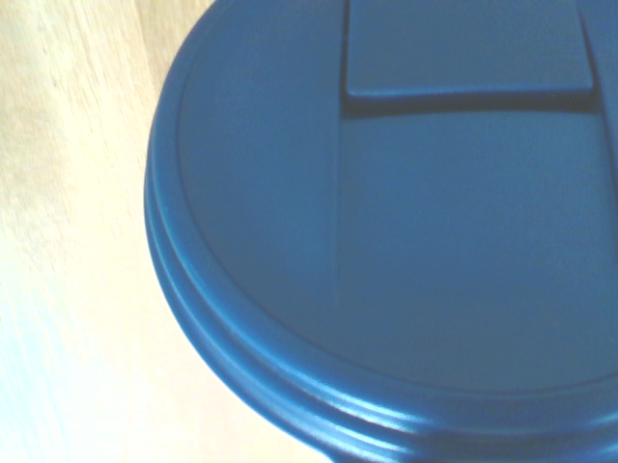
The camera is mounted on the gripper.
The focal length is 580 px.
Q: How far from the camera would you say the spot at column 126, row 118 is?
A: 330 mm
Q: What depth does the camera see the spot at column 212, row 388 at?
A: 411 mm
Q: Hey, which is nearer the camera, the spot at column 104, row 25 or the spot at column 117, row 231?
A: the spot at column 104, row 25
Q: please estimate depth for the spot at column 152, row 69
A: 321 mm
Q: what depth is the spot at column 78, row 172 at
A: 340 mm
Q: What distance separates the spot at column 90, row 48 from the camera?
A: 314 mm
